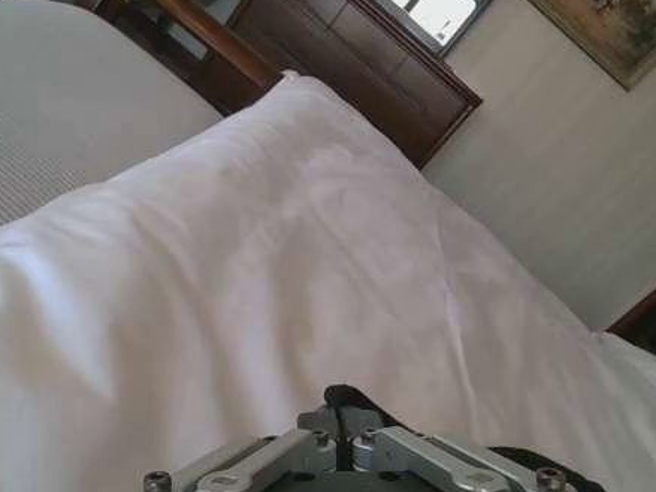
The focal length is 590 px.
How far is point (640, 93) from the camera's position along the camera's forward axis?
10.378 feet

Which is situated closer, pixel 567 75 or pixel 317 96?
pixel 317 96

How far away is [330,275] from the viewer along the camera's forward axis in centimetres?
49.5

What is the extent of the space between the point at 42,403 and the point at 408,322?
1.181 feet

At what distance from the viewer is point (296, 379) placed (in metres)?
0.33

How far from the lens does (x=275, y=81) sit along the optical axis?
4.560 ft

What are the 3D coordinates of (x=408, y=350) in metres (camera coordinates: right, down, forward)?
(0.063, 0.082, 0.459)

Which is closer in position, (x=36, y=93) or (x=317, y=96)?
(x=36, y=93)

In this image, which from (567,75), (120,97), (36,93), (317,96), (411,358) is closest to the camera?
(411,358)

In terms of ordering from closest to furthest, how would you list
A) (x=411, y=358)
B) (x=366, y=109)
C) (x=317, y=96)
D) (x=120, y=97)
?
(x=411, y=358) → (x=120, y=97) → (x=317, y=96) → (x=366, y=109)

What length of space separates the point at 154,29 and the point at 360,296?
9.519ft

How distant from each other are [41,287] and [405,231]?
0.56 metres

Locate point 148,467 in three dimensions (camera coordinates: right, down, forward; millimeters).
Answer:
(-66, 81, 208)

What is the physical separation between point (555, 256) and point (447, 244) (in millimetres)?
2827

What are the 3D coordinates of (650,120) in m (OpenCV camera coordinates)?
(1.693, -0.655, 3.200)

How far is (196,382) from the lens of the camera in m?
0.27

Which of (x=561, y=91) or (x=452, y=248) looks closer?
(x=452, y=248)

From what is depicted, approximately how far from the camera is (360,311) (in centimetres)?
46.9

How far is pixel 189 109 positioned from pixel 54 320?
100.5cm

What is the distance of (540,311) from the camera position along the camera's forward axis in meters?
0.98

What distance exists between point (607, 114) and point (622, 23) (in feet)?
1.45

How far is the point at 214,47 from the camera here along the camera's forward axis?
135.9 centimetres

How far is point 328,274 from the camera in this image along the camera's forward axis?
0.49m
